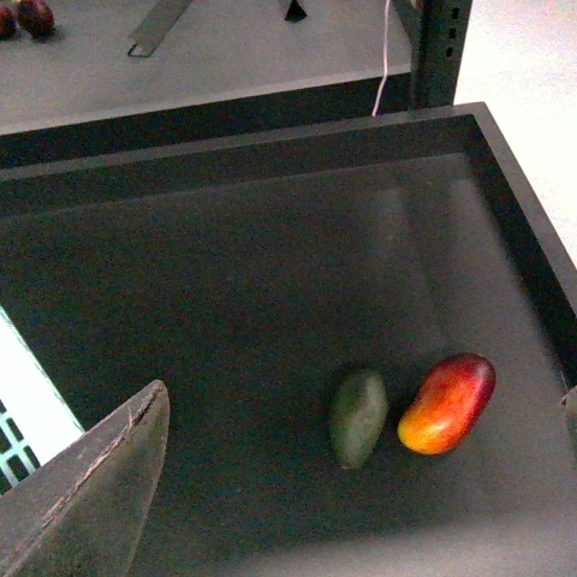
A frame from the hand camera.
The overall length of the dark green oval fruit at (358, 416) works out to 9.3 cm.
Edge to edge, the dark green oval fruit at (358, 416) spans 5.1 cm.
